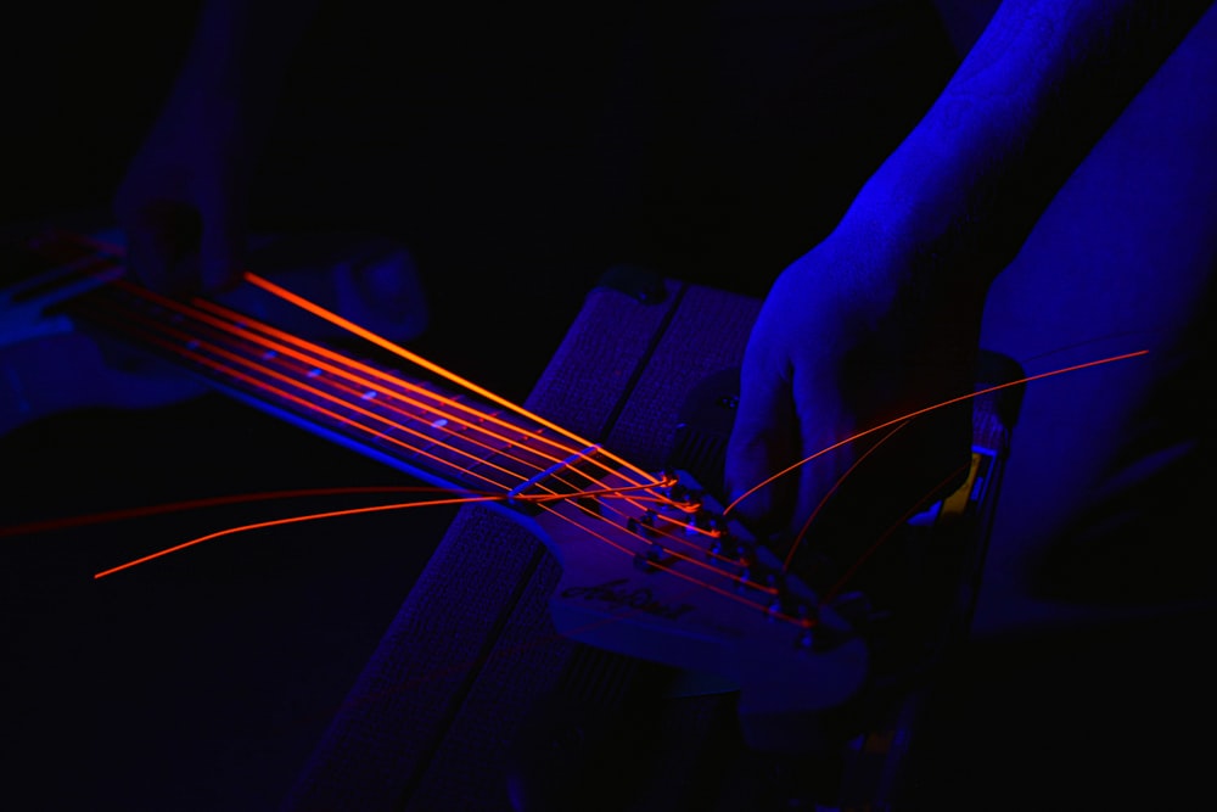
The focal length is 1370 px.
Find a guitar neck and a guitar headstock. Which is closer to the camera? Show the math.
Guitar neck: pixel (340, 393), depth ~ 78.4 cm
Guitar headstock: pixel (697, 597), depth ~ 62.5 cm
Depths: 62.5 < 78.4
Answer: guitar headstock
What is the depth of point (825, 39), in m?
0.931
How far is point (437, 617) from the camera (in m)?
0.722
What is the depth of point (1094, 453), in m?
0.884
